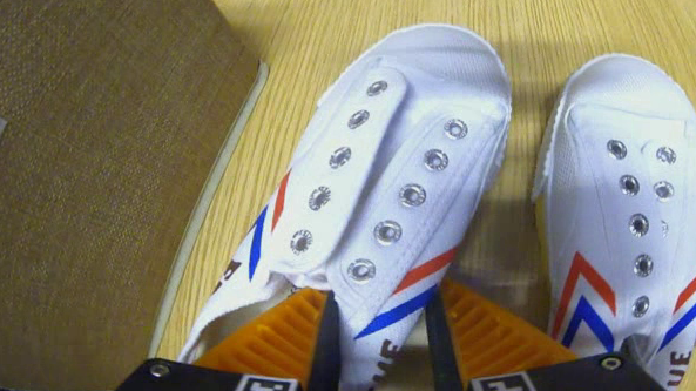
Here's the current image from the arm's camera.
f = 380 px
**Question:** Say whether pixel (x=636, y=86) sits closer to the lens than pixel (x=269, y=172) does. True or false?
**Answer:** True

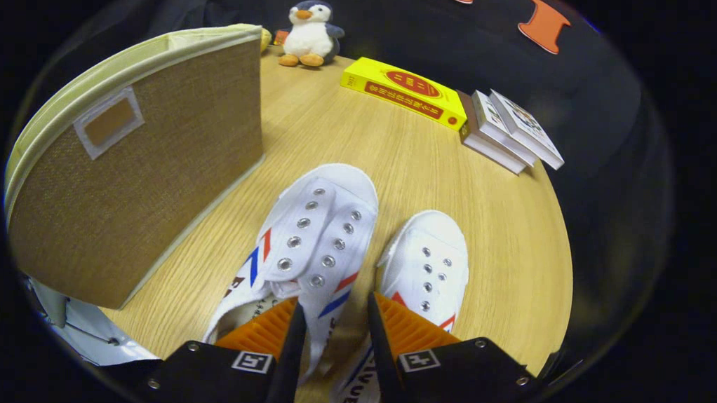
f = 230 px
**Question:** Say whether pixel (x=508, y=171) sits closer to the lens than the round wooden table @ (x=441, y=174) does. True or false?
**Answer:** False

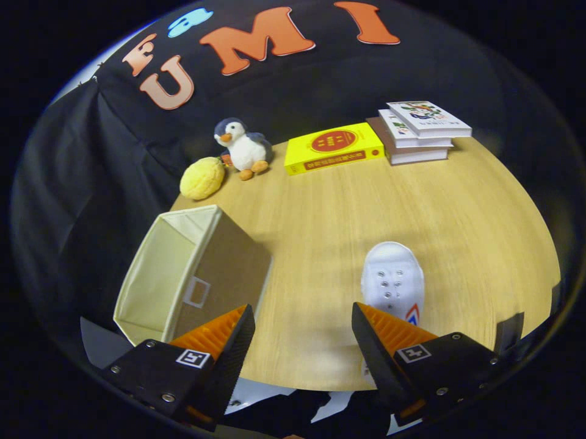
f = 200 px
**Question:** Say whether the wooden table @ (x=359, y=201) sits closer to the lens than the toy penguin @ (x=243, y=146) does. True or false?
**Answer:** True

